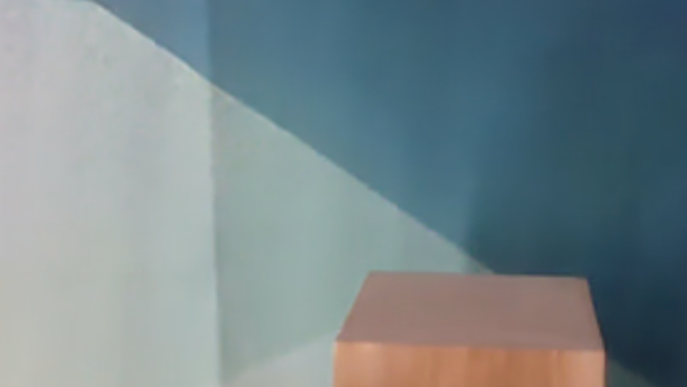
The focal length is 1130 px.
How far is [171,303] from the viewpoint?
0.337 m

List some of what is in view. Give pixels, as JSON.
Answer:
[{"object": "block", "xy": [465, 363]}]

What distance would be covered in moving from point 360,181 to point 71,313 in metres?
0.093

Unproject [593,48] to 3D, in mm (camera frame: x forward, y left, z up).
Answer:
(305, -69, 40)

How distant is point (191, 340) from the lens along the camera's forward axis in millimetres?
339

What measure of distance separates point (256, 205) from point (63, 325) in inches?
2.62

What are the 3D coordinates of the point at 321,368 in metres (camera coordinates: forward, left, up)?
(0.335, 0.006, -0.050)

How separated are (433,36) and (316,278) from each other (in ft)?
0.254

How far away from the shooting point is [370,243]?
12.80 inches

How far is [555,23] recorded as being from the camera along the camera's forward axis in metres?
0.305

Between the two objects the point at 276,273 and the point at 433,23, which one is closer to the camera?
the point at 433,23

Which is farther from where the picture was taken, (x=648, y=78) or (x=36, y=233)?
(x=36, y=233)

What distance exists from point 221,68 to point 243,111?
13mm

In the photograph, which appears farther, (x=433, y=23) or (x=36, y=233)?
(x=36, y=233)

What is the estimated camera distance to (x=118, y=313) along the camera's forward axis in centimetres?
34.0

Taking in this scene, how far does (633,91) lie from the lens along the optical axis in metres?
0.306

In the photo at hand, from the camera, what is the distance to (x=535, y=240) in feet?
1.043

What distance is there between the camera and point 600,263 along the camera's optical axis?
31.7 centimetres
